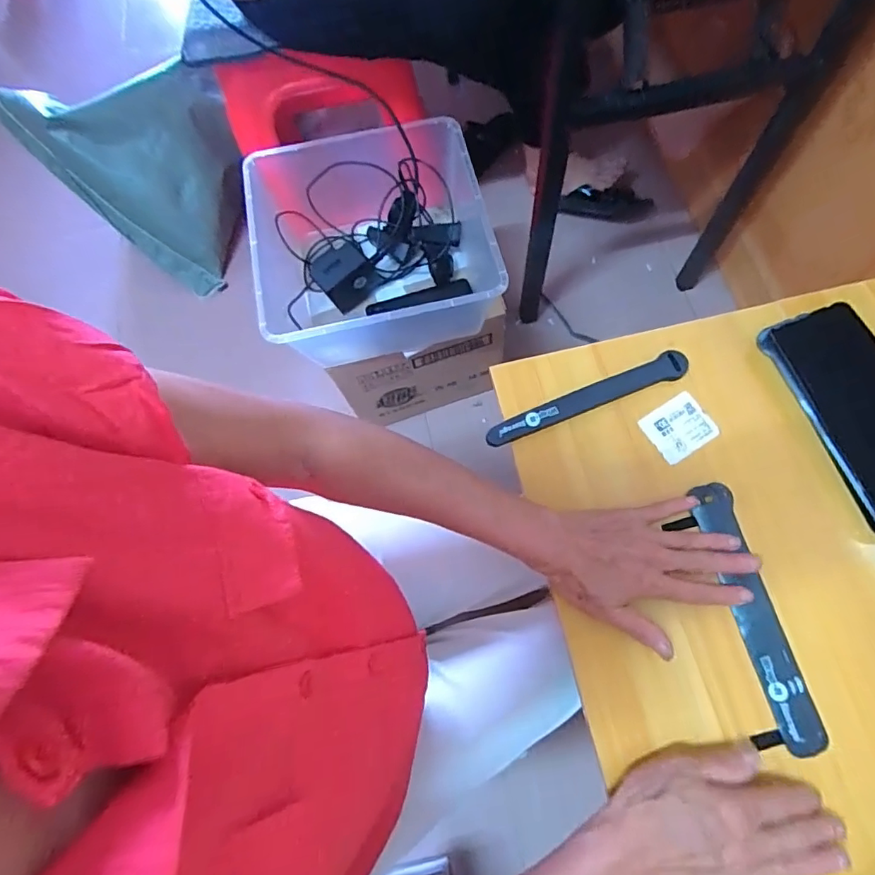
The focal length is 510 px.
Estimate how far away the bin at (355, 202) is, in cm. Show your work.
Opposite edges: (251, 267), (491, 224)
Real size ≈ 34.2 cm
Size in the image = √((491 − 251)² + (267 − 224)²) = 244 px
Distance from the camera = focal length × real size / size in the image = 510 × 34.2 / 244 = 71.5 cm
